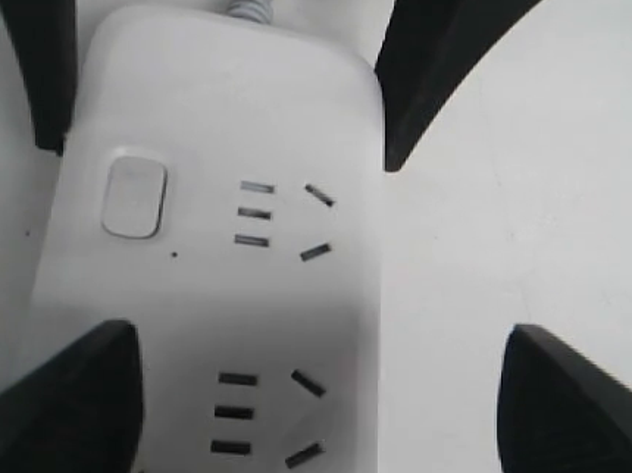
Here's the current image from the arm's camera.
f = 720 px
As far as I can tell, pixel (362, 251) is 0.157 m from the camera.
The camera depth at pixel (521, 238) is 0.203 m.
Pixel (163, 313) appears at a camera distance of 0.142 m.
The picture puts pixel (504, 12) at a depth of 0.147 m.
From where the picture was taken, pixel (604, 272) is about 0.206 m away.
